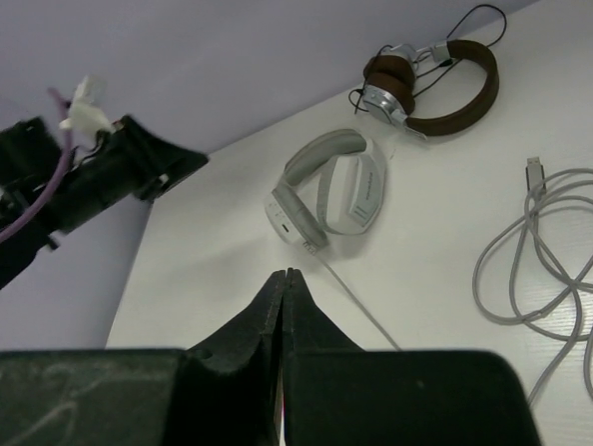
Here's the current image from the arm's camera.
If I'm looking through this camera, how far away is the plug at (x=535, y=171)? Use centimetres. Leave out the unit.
43.6
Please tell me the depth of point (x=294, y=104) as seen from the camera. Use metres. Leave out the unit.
0.779
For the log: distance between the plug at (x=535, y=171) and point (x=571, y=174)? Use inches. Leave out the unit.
1.4
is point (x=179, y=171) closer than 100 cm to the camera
yes
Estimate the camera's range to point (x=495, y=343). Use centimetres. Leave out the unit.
38.5
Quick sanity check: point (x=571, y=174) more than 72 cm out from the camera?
no
